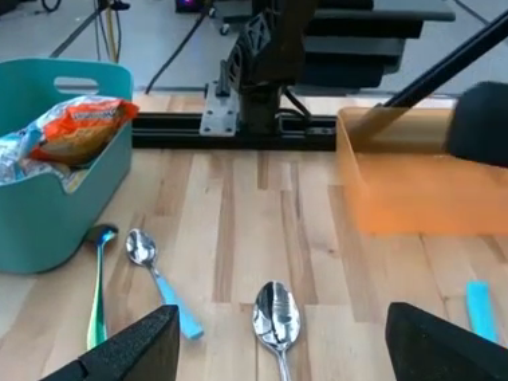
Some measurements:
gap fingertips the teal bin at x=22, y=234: 34.5 cm
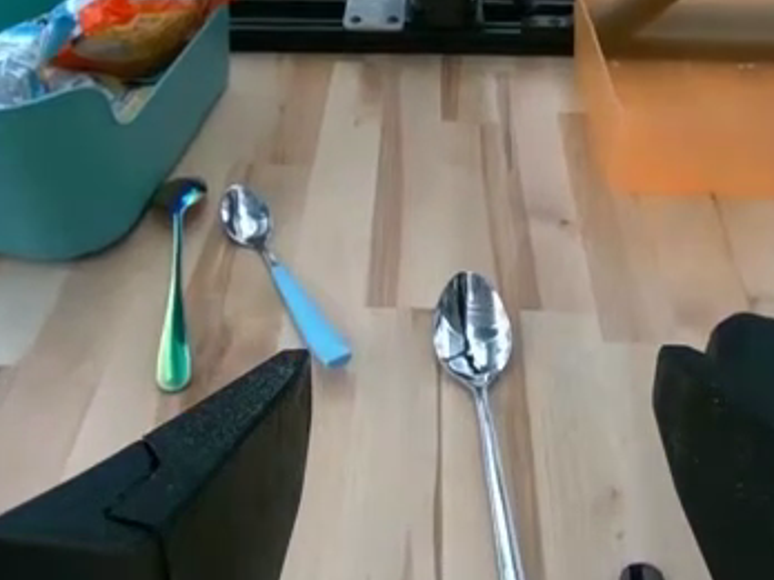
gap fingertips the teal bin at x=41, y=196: 34.6 cm
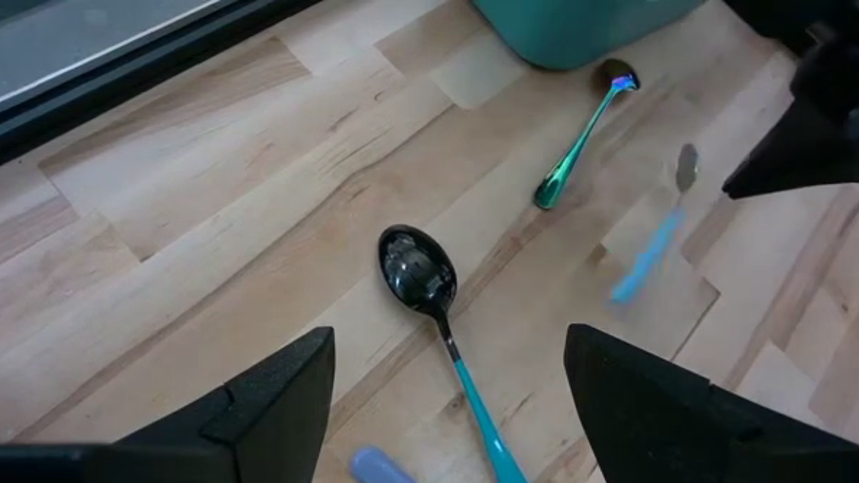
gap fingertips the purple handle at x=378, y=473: 16.3 cm
